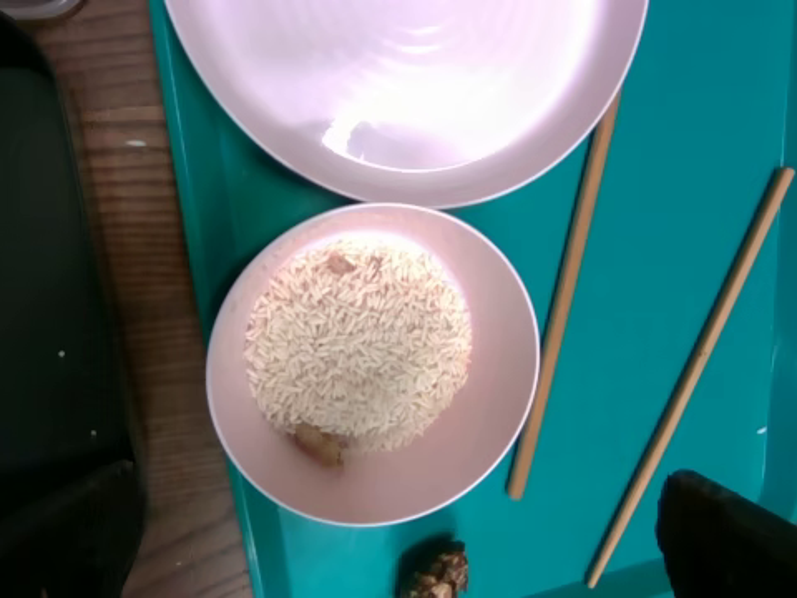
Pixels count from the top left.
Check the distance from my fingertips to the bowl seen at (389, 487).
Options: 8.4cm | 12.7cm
12.7cm

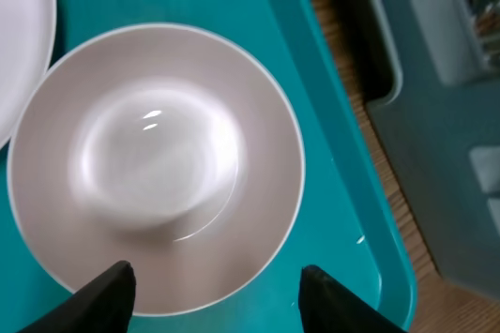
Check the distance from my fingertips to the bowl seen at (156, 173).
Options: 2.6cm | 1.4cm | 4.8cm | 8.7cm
8.7cm

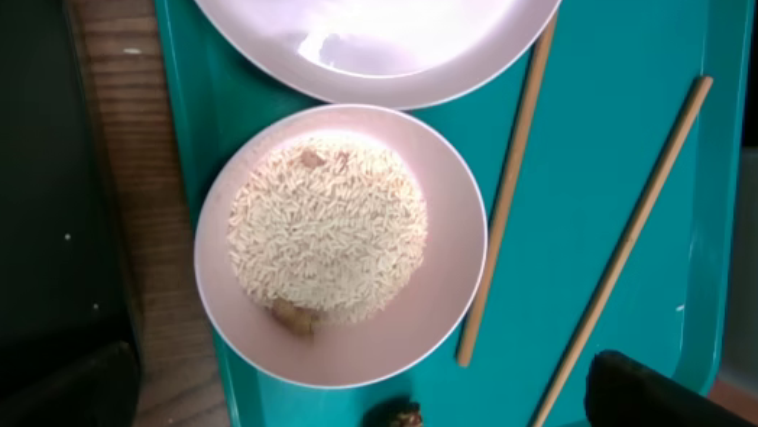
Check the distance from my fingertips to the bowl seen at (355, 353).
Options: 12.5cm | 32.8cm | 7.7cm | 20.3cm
12.5cm

